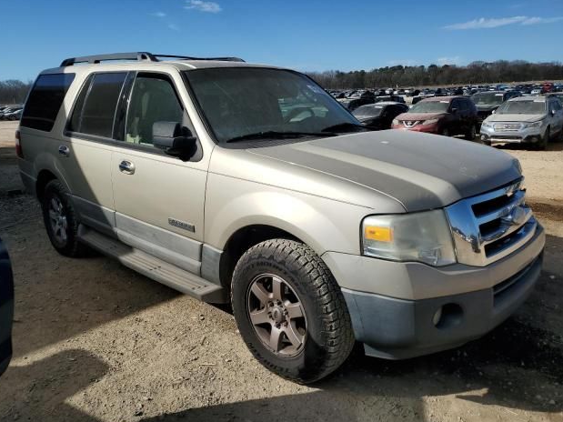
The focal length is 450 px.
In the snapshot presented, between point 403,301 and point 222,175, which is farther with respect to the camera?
point 222,175

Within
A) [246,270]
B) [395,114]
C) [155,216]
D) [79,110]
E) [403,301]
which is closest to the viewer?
[403,301]

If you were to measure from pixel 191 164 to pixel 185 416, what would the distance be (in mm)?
1566

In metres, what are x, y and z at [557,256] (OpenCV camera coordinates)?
(2.82, 0.47, 4.63)

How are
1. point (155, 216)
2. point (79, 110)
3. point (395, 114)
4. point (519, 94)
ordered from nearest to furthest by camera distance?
point (155, 216), point (79, 110), point (395, 114), point (519, 94)

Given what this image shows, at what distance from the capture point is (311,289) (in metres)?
2.44

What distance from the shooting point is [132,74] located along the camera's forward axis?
147 inches

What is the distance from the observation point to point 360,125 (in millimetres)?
3840

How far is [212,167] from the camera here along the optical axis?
9.61 ft

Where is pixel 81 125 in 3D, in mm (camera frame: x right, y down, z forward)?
(-1866, -801, 4180)

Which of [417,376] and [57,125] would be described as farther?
[57,125]

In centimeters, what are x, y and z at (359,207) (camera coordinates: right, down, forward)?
(40, -2, 228)

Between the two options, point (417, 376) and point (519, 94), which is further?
point (519, 94)

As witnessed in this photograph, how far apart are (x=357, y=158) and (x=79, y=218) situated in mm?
2979

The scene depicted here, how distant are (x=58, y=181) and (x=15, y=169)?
766 centimetres

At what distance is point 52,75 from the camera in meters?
4.78

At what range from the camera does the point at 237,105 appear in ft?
10.9

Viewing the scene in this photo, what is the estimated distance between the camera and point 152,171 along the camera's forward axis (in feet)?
10.9

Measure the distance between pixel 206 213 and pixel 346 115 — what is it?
67.3 inches

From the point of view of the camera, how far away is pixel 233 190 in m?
2.81

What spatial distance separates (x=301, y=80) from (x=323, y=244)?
2.17 m

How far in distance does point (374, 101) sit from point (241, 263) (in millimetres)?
29011

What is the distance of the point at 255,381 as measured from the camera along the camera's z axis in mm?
2797
